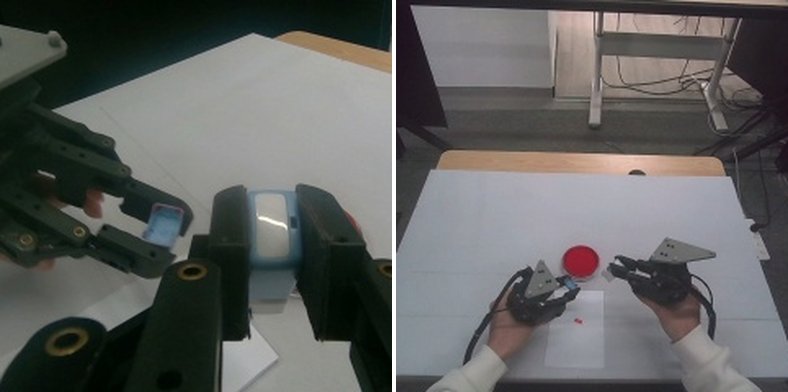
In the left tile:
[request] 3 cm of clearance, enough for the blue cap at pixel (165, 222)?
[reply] yes
